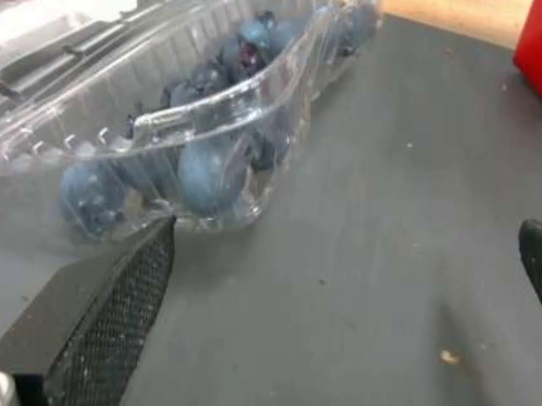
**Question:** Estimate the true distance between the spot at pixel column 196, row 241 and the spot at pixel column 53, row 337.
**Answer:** ~7.4 cm

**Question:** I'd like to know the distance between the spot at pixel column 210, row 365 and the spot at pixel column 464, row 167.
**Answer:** ~15.1 cm

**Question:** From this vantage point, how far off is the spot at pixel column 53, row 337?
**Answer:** ~7.6 cm

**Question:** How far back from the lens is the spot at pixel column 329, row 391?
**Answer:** ~11.3 cm

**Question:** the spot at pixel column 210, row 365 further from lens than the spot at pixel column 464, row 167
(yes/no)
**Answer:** No

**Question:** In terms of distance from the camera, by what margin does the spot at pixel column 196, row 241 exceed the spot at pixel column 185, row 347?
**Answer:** ~2.9 cm

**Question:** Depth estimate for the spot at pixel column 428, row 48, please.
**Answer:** ~31.9 cm

